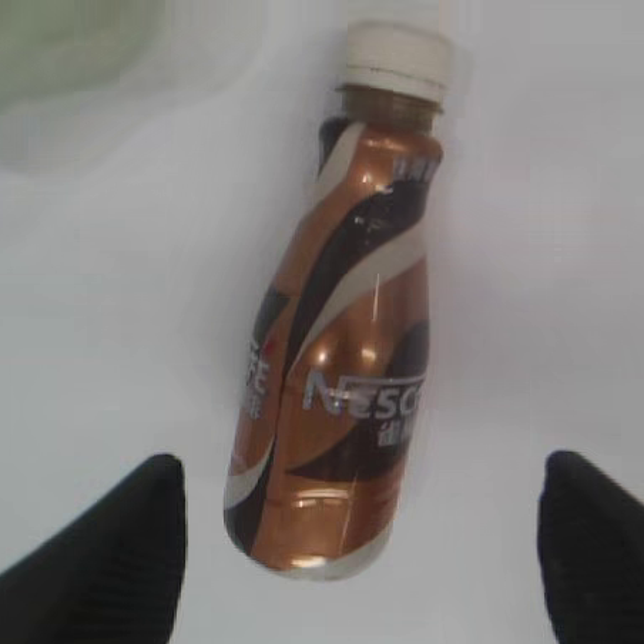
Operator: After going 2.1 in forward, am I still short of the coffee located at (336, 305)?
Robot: yes
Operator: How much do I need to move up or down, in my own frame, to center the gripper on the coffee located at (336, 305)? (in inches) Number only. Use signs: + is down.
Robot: -0.2
